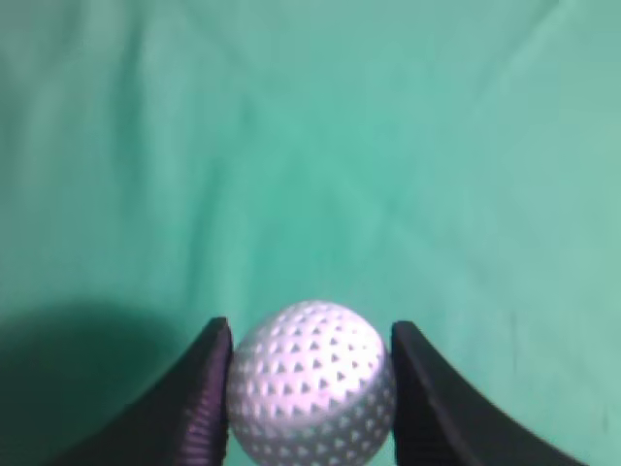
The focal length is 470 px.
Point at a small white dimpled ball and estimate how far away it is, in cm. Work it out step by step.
Pixel: (310, 381)
Edge pixels: (229, 383), (393, 383)
Size in the image = 393 - 229 = 164 px
Actual size ~ 3.4 cm
Depth = focal length * actual size / size in the image = 470 * 3.4 / 164 = 9.7 cm
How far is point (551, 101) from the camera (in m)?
0.24
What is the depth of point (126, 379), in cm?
23.1
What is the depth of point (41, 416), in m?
0.23
